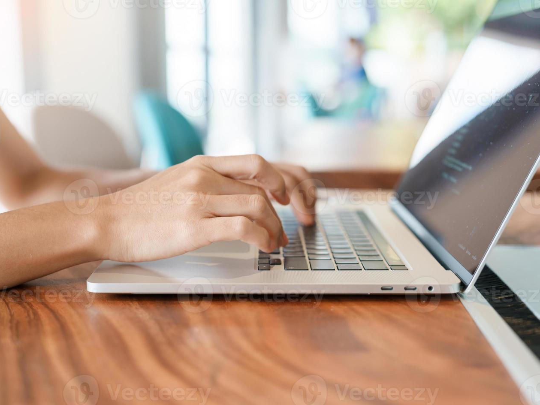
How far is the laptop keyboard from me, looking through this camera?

20.0 inches

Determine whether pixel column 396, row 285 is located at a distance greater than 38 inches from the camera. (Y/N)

N

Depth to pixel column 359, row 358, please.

14.6 inches

